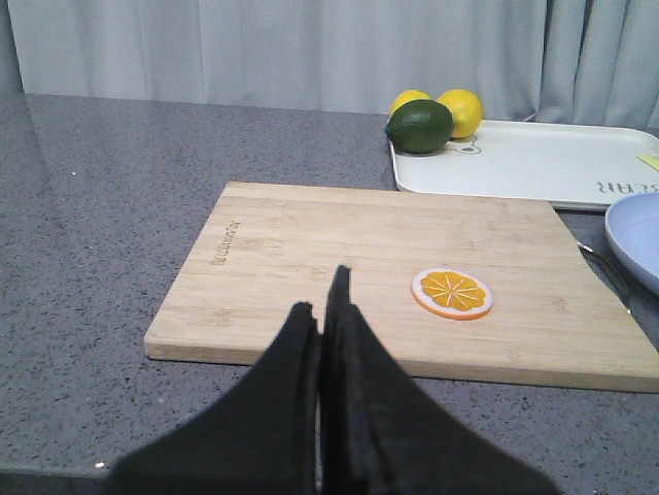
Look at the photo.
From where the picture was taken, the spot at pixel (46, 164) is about 58.5 cm away.
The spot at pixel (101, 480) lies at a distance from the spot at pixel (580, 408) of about 27.1 cm.
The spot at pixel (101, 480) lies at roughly 25.8 cm from the camera.
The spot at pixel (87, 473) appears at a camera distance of 25.7 cm.
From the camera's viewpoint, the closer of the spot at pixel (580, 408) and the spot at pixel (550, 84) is the spot at pixel (580, 408).
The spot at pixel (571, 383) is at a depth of 31.8 cm.
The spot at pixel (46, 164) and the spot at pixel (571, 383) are 57.1 cm apart.
